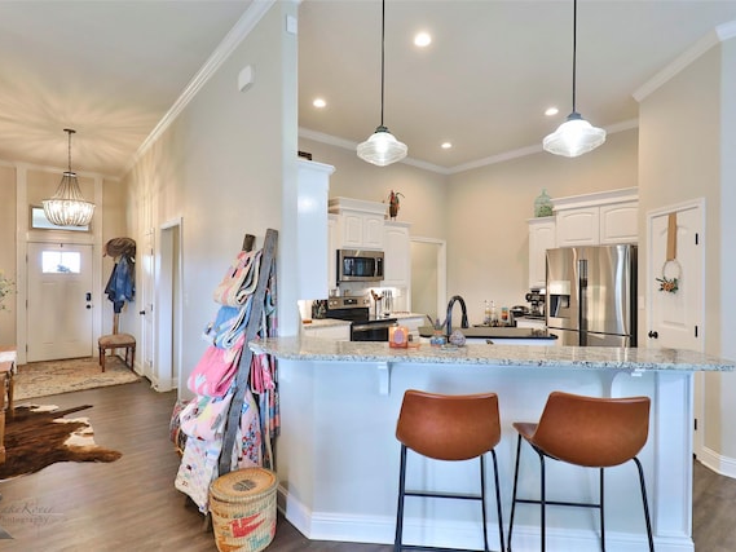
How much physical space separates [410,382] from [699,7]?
127 inches

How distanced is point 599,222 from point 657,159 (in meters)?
1.06

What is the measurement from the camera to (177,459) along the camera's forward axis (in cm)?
314

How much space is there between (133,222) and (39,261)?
1.77 meters

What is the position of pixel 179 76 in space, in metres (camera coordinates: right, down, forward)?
(-1.71, -1.81, 3.63)

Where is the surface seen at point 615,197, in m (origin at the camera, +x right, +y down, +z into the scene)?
(2.79, -0.89, 4.58)

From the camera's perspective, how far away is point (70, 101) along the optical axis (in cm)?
410

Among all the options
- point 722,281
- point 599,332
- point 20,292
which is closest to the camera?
point 722,281

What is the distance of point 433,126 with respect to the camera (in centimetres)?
485

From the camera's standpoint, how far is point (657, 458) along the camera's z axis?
2.02 m

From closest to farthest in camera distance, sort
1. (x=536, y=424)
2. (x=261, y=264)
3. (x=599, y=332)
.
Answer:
1. (x=536, y=424)
2. (x=261, y=264)
3. (x=599, y=332)

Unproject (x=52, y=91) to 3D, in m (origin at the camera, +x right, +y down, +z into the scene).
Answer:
(-3.08, -1.80, 3.89)

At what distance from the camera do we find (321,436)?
2.21m

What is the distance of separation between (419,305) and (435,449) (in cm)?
582

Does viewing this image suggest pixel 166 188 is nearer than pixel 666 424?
No

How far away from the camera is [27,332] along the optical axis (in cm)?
632

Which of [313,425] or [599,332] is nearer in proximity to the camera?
[313,425]

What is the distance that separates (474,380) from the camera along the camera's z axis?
83.2 inches

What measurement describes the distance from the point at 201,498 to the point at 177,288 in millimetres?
3265

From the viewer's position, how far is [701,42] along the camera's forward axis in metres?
3.15

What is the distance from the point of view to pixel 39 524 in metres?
2.32

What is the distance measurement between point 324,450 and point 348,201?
130 inches

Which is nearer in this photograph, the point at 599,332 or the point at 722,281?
the point at 722,281
